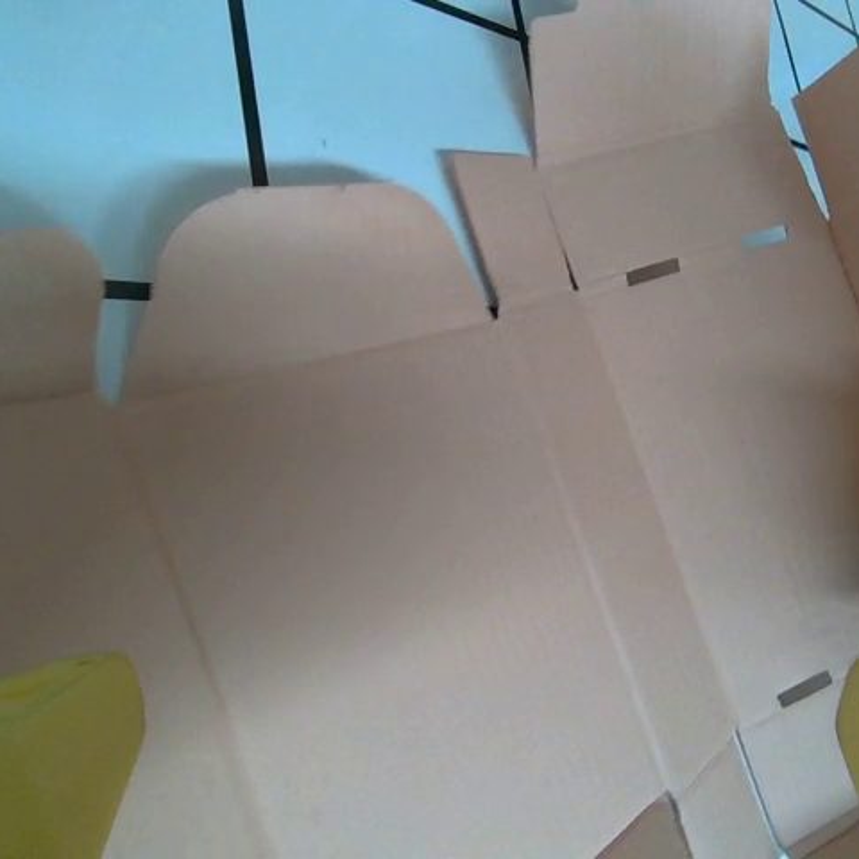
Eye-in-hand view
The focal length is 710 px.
With respect to the gripper tips, the lateral displacement of the paper box seen at (453,580) is 0.8 centimetres to the left.
Counting only the direction the gripper points, the paper box seen at (453,580) is ahead of the jaw tips by 7.1 centimetres.
